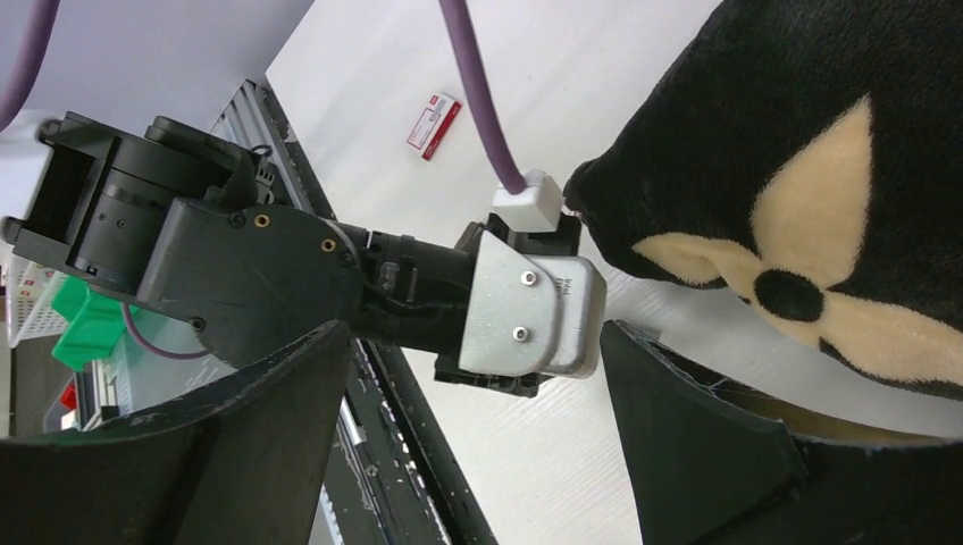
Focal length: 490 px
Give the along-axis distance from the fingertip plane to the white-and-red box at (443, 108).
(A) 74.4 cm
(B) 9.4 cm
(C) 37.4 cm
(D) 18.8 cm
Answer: (C)
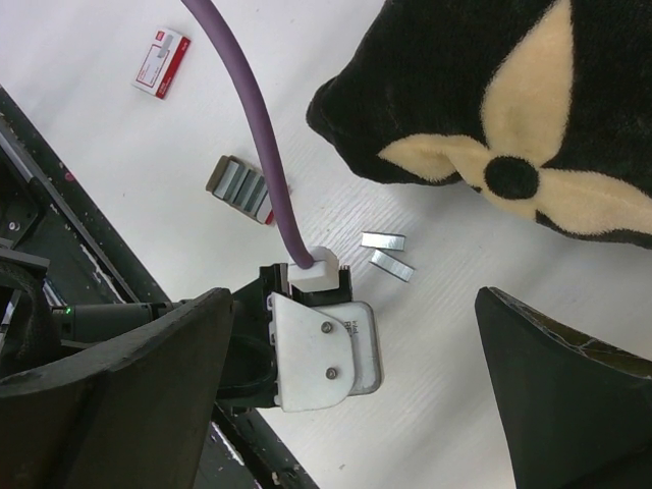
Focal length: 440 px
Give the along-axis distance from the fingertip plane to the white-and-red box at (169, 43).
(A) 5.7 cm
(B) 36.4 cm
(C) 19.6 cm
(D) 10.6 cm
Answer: (B)
